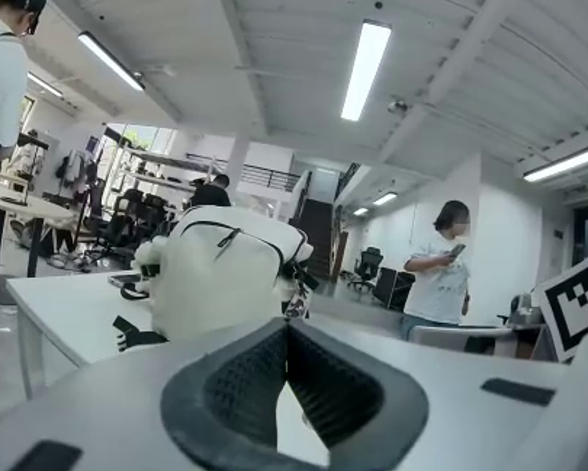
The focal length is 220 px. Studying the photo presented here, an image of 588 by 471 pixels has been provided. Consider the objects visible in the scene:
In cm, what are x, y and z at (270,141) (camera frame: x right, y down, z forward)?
(-39.6, -161.7, 356.1)

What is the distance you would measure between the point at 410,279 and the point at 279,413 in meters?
3.930

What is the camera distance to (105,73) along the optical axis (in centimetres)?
226.2

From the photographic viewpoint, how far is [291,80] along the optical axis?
2.272 metres

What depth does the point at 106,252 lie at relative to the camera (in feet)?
8.818

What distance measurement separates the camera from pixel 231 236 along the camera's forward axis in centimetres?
46.3

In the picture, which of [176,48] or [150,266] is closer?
[150,266]

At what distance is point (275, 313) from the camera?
1.461 feet

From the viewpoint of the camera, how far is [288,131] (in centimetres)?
353.2

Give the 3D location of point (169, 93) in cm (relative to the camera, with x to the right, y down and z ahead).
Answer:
(-206.2, -231.2, 287.3)

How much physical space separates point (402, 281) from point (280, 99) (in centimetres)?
352.2

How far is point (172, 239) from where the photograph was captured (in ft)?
1.476

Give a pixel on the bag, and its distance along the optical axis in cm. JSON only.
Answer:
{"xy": [217, 275], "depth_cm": 42.5}

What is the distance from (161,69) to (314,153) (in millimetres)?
2597

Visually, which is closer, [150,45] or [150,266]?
[150,266]

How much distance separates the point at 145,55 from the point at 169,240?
3.277m

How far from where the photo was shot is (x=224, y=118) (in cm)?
351.2

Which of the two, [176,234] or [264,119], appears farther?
[264,119]
